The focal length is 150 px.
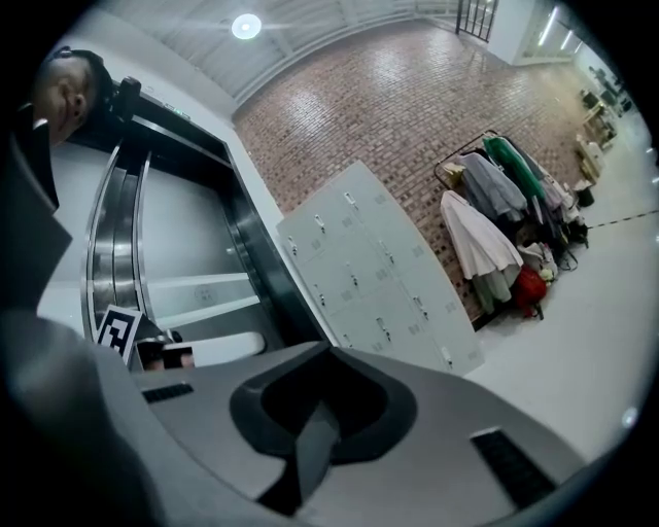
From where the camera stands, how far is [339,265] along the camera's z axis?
1.123 metres

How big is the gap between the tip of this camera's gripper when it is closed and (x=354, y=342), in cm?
114.0

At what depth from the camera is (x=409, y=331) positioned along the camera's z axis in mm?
959

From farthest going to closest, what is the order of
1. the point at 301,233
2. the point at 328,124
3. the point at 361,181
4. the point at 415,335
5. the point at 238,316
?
the point at 328,124 > the point at 301,233 > the point at 361,181 > the point at 415,335 > the point at 238,316

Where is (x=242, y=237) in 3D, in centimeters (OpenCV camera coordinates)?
(-72.8, -19.7, 119.7)

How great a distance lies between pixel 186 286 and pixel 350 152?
1895 millimetres

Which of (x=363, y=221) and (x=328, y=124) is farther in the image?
(x=328, y=124)

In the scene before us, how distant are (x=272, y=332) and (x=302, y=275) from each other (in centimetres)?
48.5

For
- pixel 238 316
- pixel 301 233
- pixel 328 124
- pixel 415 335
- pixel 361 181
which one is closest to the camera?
pixel 238 316

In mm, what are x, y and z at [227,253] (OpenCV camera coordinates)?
(-744, -50, 1010)

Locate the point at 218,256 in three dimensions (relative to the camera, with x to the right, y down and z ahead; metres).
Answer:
(-0.762, -0.026, 0.939)

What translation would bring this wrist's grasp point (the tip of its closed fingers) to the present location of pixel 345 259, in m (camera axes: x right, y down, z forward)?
(0.123, -0.059, 1.004)

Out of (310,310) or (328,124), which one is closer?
(310,310)

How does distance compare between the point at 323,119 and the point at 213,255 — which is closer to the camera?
the point at 213,255

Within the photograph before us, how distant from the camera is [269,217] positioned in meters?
1.505

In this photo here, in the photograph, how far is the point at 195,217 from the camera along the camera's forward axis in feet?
2.997

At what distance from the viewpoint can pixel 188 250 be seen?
0.773 meters

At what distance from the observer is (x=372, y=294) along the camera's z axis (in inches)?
41.16

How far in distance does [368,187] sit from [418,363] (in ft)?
4.447

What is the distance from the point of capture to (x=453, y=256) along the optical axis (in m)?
1.216

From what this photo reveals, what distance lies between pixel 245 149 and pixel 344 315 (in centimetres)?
288.0

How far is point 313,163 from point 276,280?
1444 mm

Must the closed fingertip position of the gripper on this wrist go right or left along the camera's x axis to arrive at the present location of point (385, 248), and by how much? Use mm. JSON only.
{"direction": "right", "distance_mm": 390}

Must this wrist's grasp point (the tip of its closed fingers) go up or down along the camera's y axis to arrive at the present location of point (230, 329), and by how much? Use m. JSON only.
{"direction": "down", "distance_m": 0.332}

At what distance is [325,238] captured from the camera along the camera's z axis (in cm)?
116.0

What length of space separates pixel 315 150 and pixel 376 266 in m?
1.592

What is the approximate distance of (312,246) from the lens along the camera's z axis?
3.914ft
